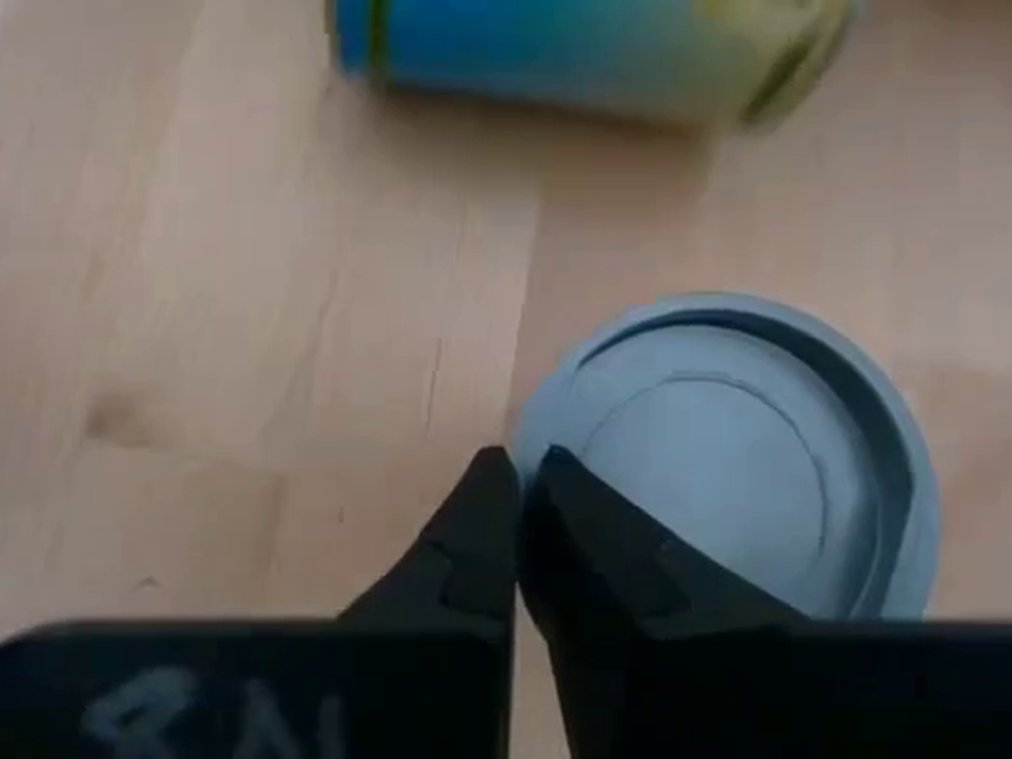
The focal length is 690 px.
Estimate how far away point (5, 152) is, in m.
0.16
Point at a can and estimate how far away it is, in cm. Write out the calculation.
Pixel: (679, 62)
Edges: (338, 64), (827, 64)
Size in the image = 827 - 338 = 489 px
Real size ≈ 9.8 cm
Distance from the camera = focal length * real size / size in the image = 690 * 9.8 / 489 = 13.8 cm
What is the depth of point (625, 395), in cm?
11.3
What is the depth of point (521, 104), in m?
0.18
